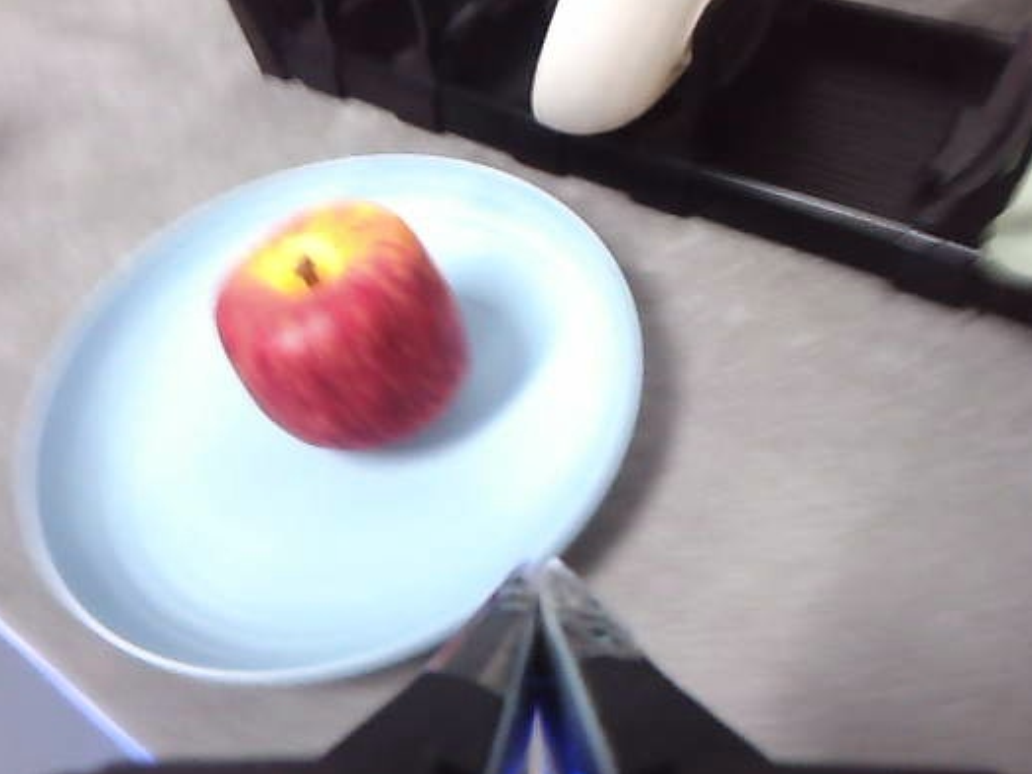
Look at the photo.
Which is closer to where the photo was taken from, the black plate rack or the dark red apple? dark red apple
Which is closer to where the photo was taken from, the cream-white plate located at <633, 38> or the light-blue plate located at <150, 540>? cream-white plate
How wide is the dark red apple, for grasping purposes? Use centimeters. 6.4
